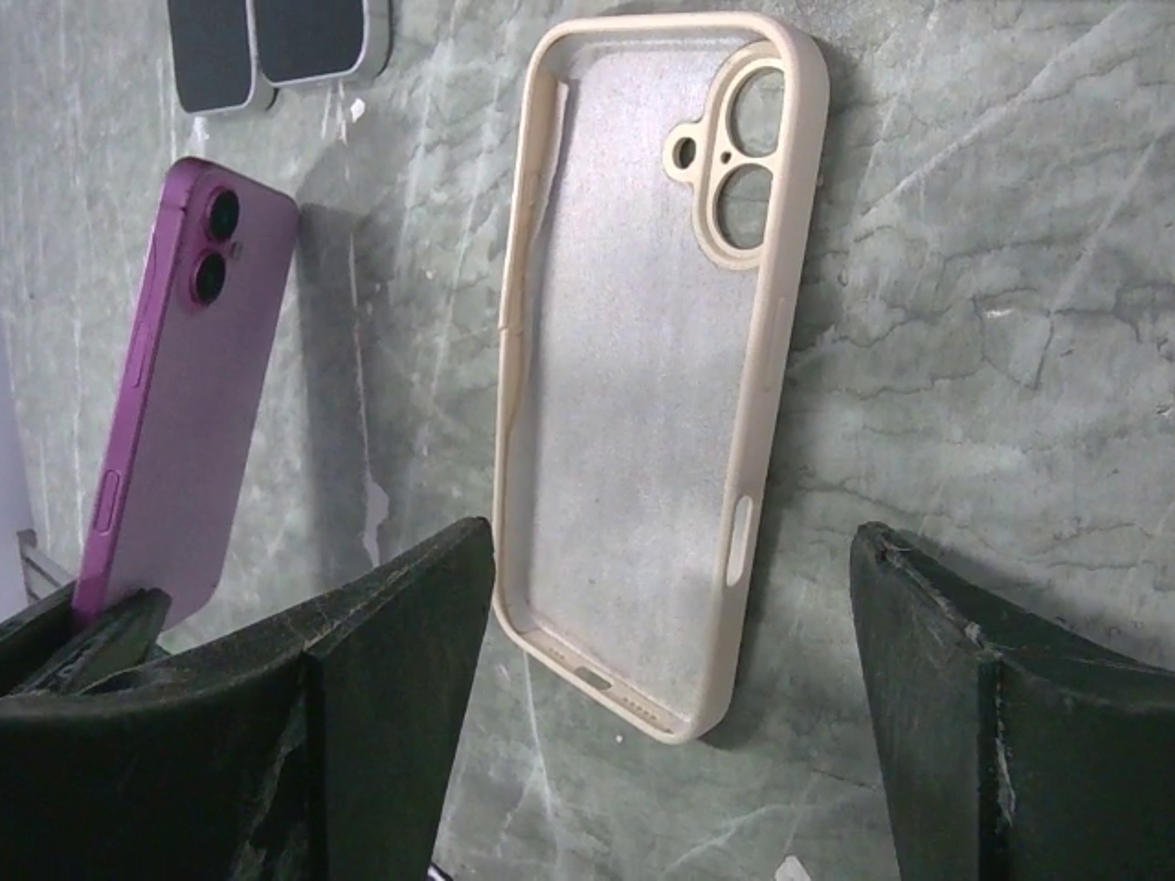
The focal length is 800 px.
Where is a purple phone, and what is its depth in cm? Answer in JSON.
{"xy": [226, 228], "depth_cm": 22.2}
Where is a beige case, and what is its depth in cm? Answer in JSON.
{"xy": [647, 307], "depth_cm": 17.5}
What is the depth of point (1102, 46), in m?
0.117
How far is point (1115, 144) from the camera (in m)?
0.118
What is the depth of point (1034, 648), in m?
0.084
